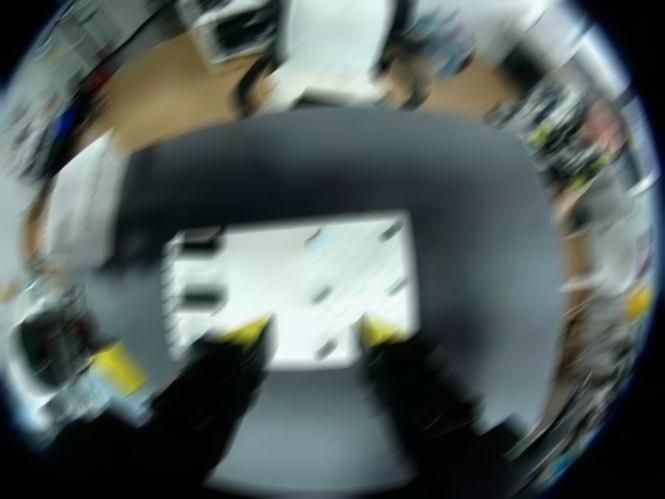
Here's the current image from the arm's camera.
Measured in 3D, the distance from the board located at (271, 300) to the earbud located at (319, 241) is 8.2 centimetres.
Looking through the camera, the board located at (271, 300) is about 22.8 centimetres away.
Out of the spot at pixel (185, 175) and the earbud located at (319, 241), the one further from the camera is the spot at pixel (185, 175).
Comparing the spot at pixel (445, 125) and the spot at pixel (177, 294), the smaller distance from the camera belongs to the spot at pixel (177, 294).
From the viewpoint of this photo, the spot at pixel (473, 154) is 25.9 centimetres away.
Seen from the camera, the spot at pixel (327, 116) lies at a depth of 27.6 centimetres.
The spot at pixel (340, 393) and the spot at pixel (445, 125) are 40.3 centimetres apart.
